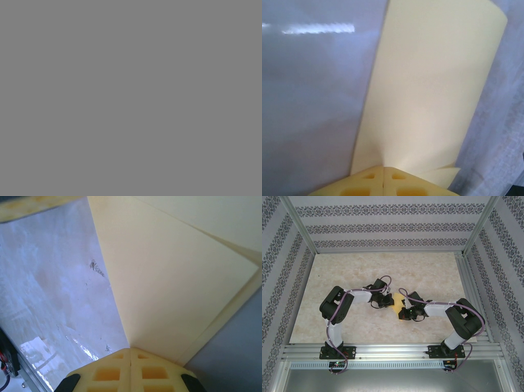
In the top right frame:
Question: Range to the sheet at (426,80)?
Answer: About 9.4 cm

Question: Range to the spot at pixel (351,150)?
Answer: About 7.5 cm

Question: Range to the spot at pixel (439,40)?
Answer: About 9.1 cm

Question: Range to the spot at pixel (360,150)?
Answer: About 7.9 cm

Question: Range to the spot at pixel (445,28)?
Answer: About 9.2 cm

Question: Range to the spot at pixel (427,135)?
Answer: About 11.2 cm

